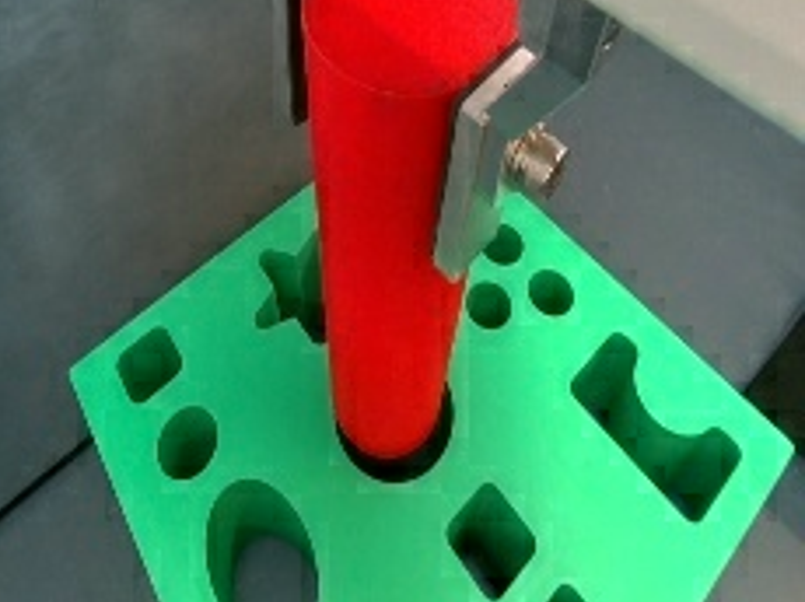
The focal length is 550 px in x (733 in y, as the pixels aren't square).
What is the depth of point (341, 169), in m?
0.130
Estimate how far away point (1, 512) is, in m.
0.282
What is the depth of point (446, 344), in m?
0.182
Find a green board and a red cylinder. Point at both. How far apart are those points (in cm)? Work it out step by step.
Green board: at (596, 481), depth ≈ 22.3 cm
Red cylinder: at (400, 22), depth ≈ 12.1 cm
Gap in the image plane ≈ 13.9 cm
Depth gap = 22.3 - 12.1 = 10.2 cm
Total distance = sqrt(gap in the image plane^2 + depth gap^2) = sqrt(13.9^2 + 10.2^2) = 17.2 cm
